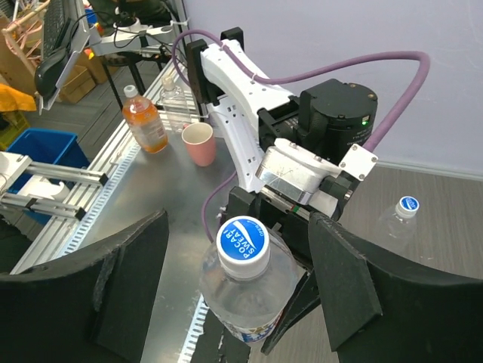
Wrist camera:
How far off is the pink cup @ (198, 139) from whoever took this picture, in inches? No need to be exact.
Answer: 32 inches.
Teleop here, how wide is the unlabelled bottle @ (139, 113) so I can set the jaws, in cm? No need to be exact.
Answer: 9 centimetres.
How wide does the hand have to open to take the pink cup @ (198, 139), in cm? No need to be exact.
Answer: 8 centimetres.
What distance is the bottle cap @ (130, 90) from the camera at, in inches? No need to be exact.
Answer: 30 inches.
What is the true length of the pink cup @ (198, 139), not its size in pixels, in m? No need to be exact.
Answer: 0.11 metres.
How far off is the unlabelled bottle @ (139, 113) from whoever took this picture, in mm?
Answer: 776 millimetres.
